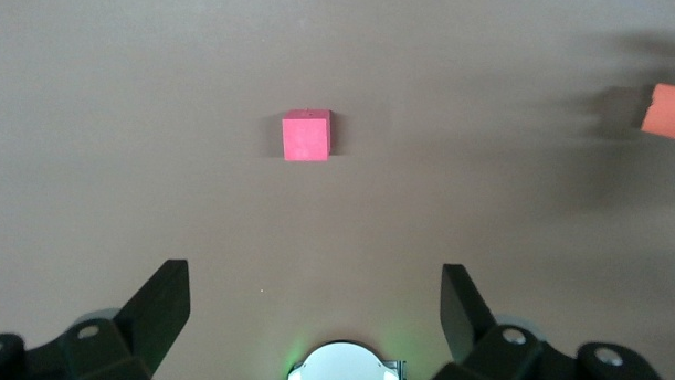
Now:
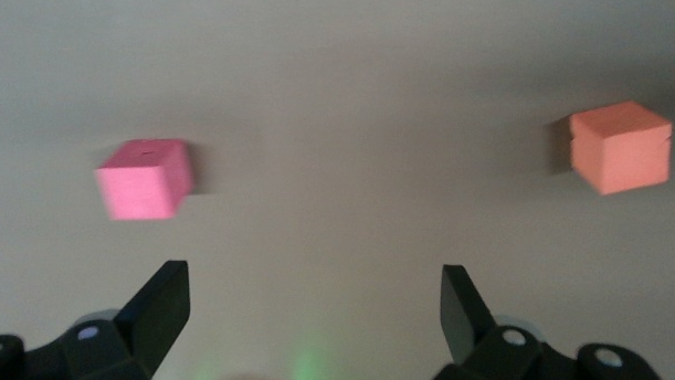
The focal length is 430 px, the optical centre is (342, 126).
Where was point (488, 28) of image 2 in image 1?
[551, 34]
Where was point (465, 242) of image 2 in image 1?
[533, 201]
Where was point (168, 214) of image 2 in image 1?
[324, 158]
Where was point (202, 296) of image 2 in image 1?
[321, 246]
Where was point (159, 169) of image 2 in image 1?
[323, 122]
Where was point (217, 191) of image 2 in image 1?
[348, 152]
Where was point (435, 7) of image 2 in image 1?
[516, 19]
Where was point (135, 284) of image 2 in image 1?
[269, 234]
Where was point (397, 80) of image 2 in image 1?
[488, 69]
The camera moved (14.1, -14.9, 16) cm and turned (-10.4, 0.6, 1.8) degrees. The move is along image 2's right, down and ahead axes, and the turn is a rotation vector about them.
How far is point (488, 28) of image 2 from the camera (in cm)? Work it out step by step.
Match in image 1: (551, 34)
Lens distortion: small
With the camera's turn undone = (551, 34) rotated by (10.4, -0.6, -1.8) degrees = (553, -58)
Disparity in y = -58 - 28 = -86 px
Pixels from centre = -58 - 126 = -184 px
Depth = (focal length * move down - pixels from centre * move ahead) / disparity = (430 * (-14.9) - (-184) * 16) / (-86) = (-6407 - (-2944)) / (-86) = -3463 / (-86) = 40.3 cm
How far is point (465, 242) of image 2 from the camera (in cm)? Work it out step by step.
Match in image 1: (533, 201)
Lens distortion: small
With the camera's turn undone = (533, 201) rotated by (10.4, -0.6, -1.8) degrees = (526, 116)
Disparity in y = 116 - 242 = -126 px
Pixels from centre = 116 - 126 = -10 px
Depth = (focal length * move down - pixels from centre * move ahead) / disparity = (430 * (-14.9) - (-10) * 16) / (-126) = (-6407 - (-160)) / (-126) = -6247 / (-126) = 49.6 cm
